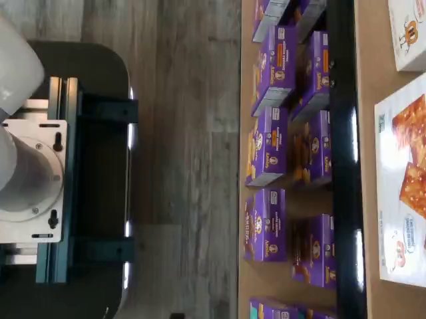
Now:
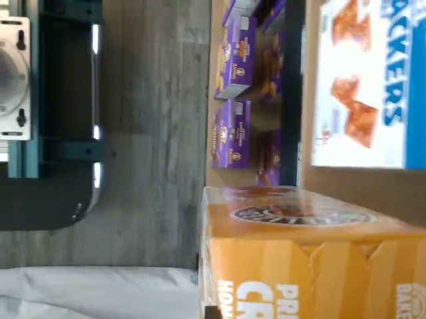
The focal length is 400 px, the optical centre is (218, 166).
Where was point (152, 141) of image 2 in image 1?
[181, 231]
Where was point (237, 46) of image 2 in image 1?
[270, 135]
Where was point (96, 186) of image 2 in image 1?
[126, 286]
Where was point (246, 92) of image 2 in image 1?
[279, 180]
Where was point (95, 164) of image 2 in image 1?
[126, 264]
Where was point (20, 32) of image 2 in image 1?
[58, 134]
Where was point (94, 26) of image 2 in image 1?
[130, 125]
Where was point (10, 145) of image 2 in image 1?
[39, 246]
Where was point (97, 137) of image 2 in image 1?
[128, 234]
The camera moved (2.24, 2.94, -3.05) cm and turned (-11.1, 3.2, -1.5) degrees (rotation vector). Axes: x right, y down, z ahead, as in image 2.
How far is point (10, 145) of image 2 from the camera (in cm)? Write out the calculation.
Same point in image 1: (39, 246)
Lens distortion: small
Corrected for the turn = (39, 246) rotated by (11.1, -3.2, 1.5) degrees = (14, 164)
Shift in y = 164 - 145 = 19 px
Pixels from centre = 164 - 166 = -2 px
Depth = (focal length · move down - pixels from centre · move ahead) / shift = (400 · 2.94 - (-2) · (-3.05)) / 19 = (1176 - 6.1) / 19 = 1169.9 / 19 = 61.6 cm
